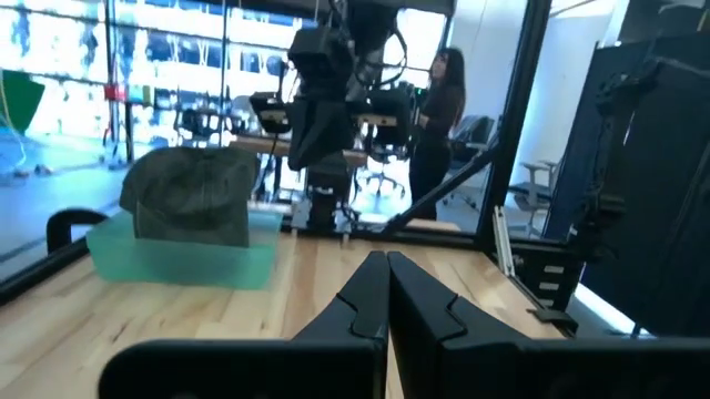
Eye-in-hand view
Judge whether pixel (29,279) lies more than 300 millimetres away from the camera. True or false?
True
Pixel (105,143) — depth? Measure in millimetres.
Looks like 4157 millimetres.
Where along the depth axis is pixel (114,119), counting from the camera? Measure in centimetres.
Depth: 410.6 centimetres.
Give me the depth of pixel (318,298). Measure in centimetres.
The depth is 52.7 centimetres.
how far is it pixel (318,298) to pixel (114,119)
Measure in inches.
Somewhere around 182.9 inches.
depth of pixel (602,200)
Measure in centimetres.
It's roughly 78.9 centimetres from the lens.
